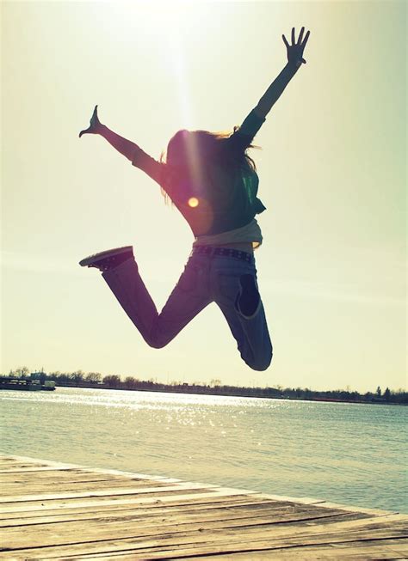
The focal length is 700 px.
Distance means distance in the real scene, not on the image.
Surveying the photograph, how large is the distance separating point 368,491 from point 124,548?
2750 cm

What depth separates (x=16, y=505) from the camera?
7.29 m

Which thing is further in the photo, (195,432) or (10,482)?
(195,432)

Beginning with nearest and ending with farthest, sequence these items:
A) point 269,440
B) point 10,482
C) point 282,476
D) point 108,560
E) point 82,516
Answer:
1. point 108,560
2. point 82,516
3. point 10,482
4. point 282,476
5. point 269,440

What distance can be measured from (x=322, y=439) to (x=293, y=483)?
4018cm

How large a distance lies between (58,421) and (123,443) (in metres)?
29.6

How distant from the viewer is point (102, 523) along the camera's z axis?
264 inches

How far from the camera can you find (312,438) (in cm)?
6969

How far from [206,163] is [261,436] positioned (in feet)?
232

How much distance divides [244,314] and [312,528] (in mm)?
3720

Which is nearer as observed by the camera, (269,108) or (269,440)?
(269,108)

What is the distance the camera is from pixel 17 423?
6638 cm

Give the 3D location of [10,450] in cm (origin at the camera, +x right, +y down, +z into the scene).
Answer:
(-1012, 892, 3653)

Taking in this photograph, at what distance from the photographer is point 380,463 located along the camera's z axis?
4681 centimetres

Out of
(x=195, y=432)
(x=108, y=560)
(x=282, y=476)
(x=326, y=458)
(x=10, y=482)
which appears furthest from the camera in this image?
(x=195, y=432)

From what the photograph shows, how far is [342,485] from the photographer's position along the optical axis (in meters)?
32.5

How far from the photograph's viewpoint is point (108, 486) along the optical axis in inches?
353

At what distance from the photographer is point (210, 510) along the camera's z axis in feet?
25.1

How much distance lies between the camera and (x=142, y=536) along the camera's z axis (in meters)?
6.29

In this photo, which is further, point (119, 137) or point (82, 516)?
point (82, 516)

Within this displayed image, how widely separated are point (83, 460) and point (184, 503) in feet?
95.0

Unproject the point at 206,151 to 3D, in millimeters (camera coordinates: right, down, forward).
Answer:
(14, -845, 4566)

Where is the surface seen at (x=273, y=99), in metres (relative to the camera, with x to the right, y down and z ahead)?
(0.43, -1.12, 4.29)
